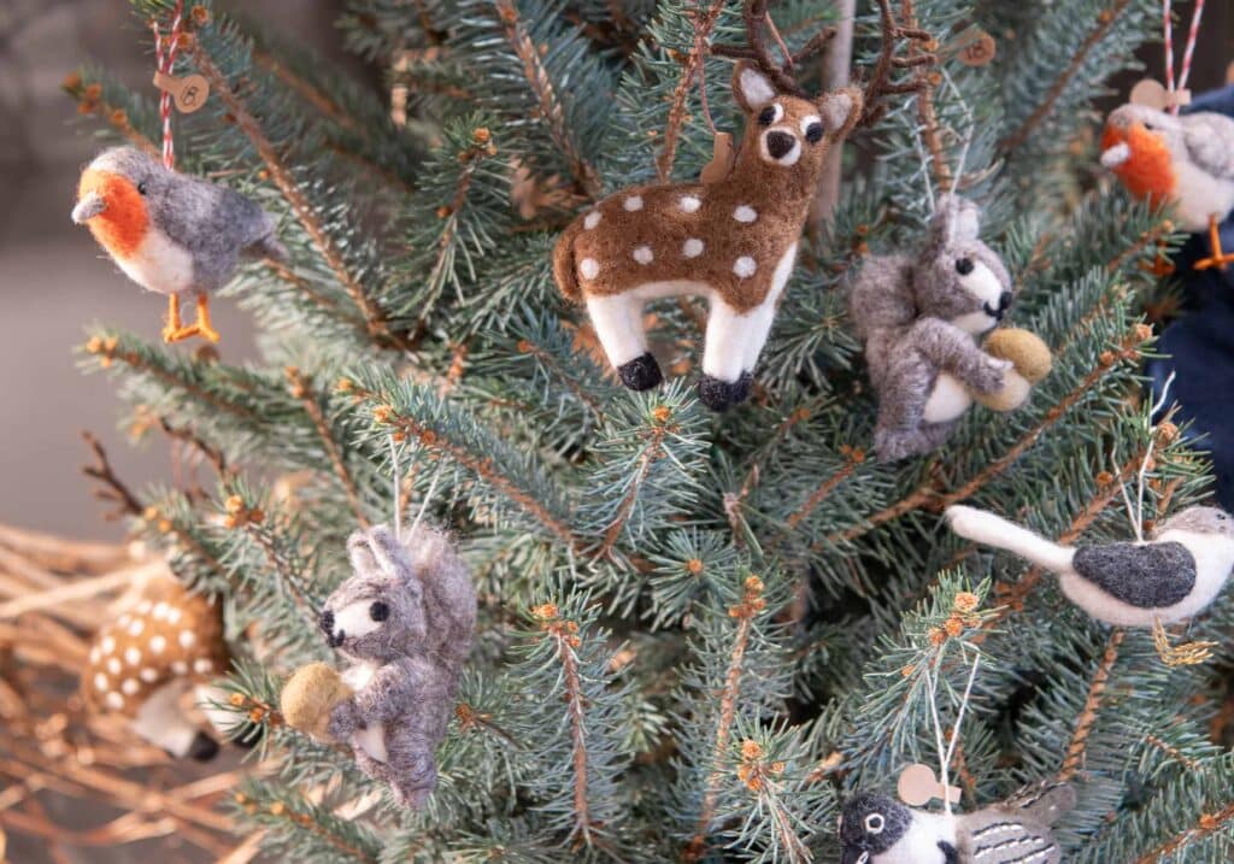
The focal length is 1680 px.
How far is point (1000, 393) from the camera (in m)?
0.500
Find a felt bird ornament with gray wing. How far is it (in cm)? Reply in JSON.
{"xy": [171, 231], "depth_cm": 48.9}
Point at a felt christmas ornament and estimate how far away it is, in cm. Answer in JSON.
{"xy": [709, 240], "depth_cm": 46.9}
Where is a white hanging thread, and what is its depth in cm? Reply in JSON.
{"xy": [1144, 466], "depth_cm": 49.0}
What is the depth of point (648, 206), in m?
0.475
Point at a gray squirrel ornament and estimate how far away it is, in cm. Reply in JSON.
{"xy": [391, 658], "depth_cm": 47.5}
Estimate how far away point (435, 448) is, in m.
0.492
